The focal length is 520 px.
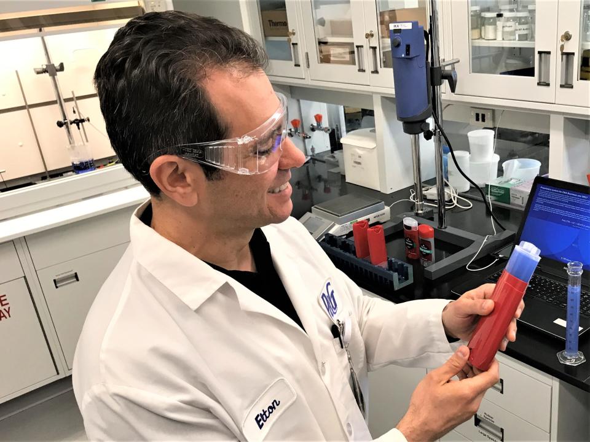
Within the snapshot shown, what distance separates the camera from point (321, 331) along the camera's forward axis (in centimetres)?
111

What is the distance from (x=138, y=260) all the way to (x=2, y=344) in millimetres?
2071

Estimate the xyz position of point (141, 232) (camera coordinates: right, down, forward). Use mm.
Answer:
(-288, 21, 979)

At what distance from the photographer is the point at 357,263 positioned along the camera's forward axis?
1.84 meters

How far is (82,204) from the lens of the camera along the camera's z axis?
282 centimetres

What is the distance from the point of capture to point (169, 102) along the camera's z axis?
2.81 feet

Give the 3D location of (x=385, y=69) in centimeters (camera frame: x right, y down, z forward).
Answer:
(38, -64, 220)

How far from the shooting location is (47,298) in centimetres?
268

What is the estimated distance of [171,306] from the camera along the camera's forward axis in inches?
36.4

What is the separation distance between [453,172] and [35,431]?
2483 mm

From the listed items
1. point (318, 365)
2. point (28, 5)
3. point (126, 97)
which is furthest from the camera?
point (28, 5)

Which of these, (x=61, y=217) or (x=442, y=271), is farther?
(x=61, y=217)

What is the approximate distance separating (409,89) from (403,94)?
31 mm

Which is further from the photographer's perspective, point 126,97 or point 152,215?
point 152,215

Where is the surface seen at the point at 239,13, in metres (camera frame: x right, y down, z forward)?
(-0.32, -1.19, 2.99)

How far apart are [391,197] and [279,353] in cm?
164

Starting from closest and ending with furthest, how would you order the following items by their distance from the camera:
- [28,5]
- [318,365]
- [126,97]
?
[126,97]
[318,365]
[28,5]

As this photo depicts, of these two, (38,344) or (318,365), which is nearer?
(318,365)

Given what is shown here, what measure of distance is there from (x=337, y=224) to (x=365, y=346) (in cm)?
85

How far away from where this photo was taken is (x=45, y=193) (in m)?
2.75

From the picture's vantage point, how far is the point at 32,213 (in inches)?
108

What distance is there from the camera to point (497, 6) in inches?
69.3

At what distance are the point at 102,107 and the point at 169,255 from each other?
0.29 meters
